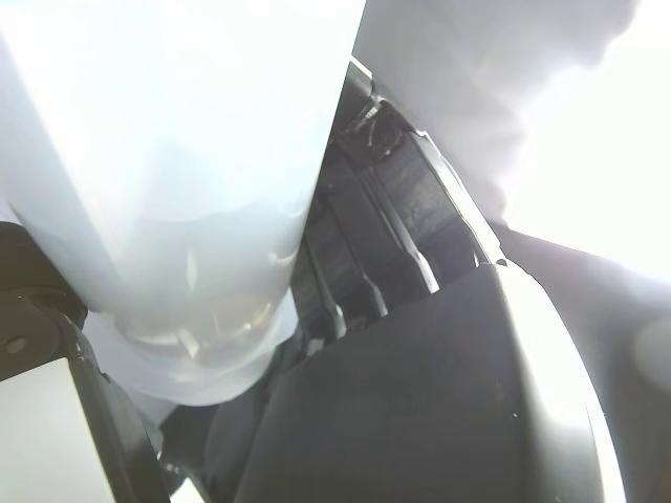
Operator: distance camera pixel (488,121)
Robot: That's 37.3 centimetres.
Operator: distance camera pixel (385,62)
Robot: That's 36.4 centimetres.
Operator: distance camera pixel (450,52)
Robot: That's 33.8 centimetres.
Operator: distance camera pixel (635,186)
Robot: That's 36.9 centimetres.
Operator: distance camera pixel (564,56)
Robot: That's 31.3 centimetres.
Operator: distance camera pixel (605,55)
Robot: That's 30.4 centimetres.
